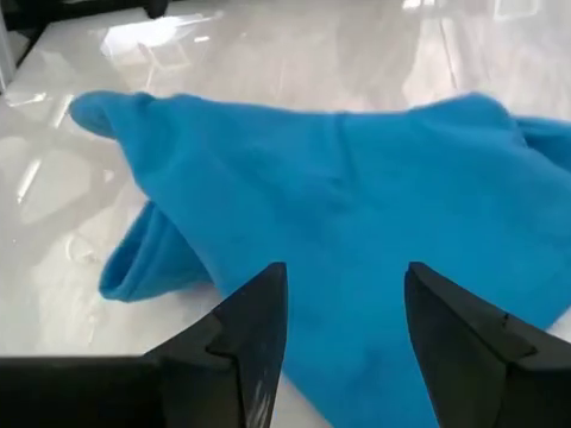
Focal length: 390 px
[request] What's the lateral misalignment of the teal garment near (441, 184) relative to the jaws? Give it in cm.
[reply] right 6.4 cm
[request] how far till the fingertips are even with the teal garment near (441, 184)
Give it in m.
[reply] 0.112 m
